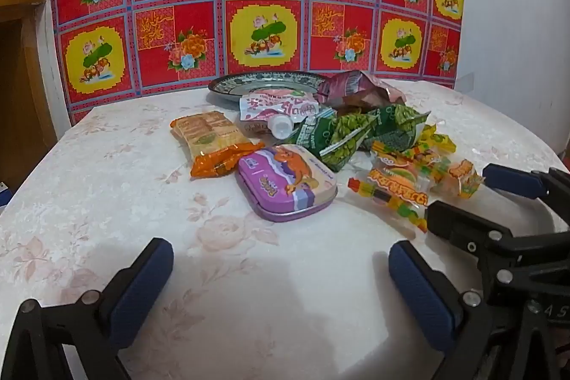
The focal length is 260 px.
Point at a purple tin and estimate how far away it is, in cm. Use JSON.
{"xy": [286, 184], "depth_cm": 14.0}
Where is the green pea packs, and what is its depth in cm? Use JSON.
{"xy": [354, 132], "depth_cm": 16.6}
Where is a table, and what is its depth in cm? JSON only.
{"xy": [78, 201], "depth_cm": 14.4}
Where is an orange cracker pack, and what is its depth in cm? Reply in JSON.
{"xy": [210, 141], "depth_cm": 17.3}
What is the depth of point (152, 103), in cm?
33.0
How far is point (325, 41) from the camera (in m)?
0.426
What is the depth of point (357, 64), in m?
0.463
